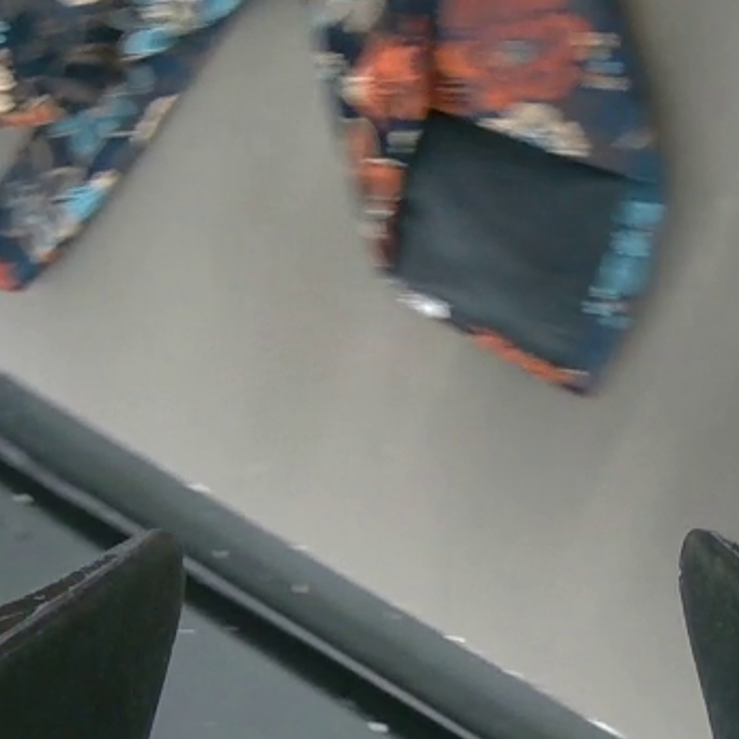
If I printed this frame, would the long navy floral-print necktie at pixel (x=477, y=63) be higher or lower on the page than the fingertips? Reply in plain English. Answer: The long navy floral-print necktie at pixel (x=477, y=63) is higher in the frame.
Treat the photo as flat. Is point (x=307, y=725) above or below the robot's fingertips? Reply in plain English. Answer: Point (x=307, y=725) appears below the robot's fingertips in the photo.
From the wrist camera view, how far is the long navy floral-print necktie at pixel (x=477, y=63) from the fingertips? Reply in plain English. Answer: The distance separating the long navy floral-print necktie at pixel (x=477, y=63) from the fingertips is 4.5 inches.
